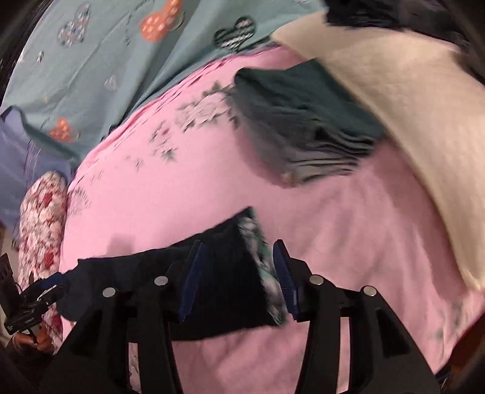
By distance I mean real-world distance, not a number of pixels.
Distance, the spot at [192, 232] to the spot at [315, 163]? Looks like 0.189 meters.
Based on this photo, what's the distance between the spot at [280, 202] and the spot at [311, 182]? 0.047 meters
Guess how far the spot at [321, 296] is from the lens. It's roughly 0.065 meters from the lens.
